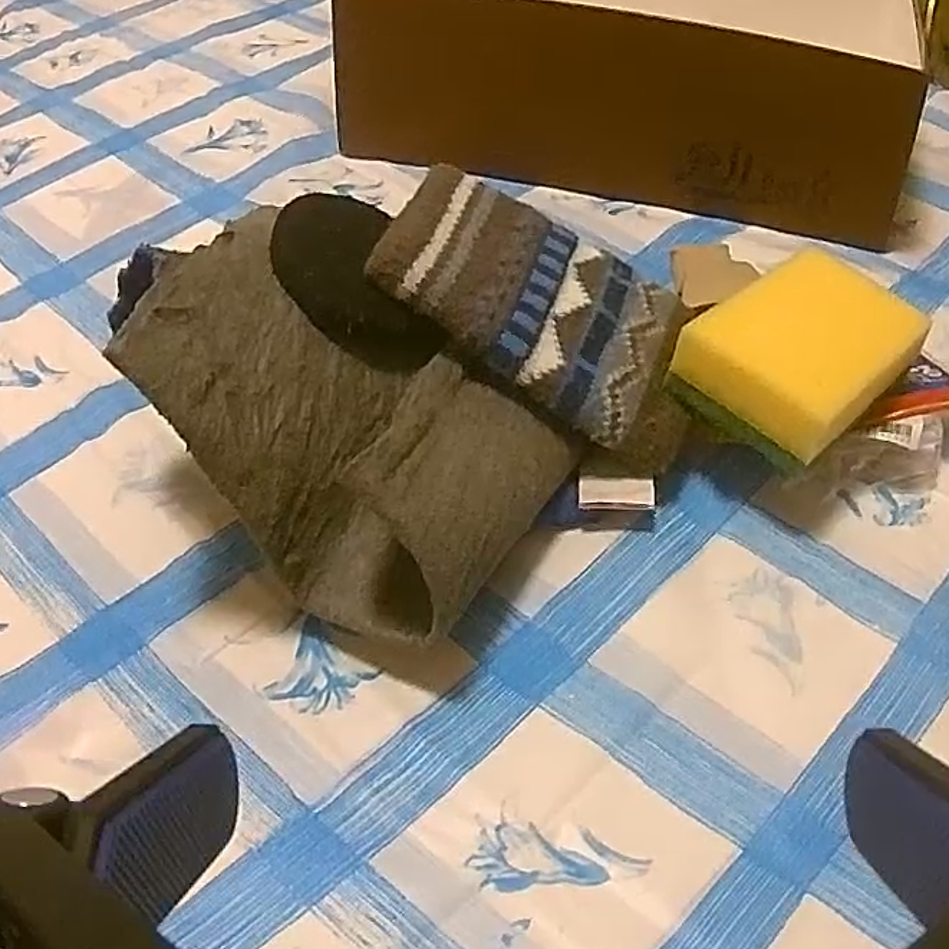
Prompt: If the yellow sponge @ (x=798, y=345) rolls and bumps the patterned grey-blue sock @ (x=547, y=316), does the patterned grey-blue sock @ (x=547, y=316) get pushed right or left as the camera sees it?
Response: left

Prompt: Asked to hand over the left-hand one of the two as seen in the picture, which would you give, the patterned grey-blue sock @ (x=547, y=316) or the yellow sponge @ (x=798, y=345)?
Response: the patterned grey-blue sock

Prompt: In a horizontally flipped, selfie-style version of this photo, is the open brown box @ (x=633, y=101) on the right or left?
Response: left

Prompt: To put the open brown box @ (x=633, y=101) dead centre, is aiming the camera a bit more to the left the correct fix?
Response: no

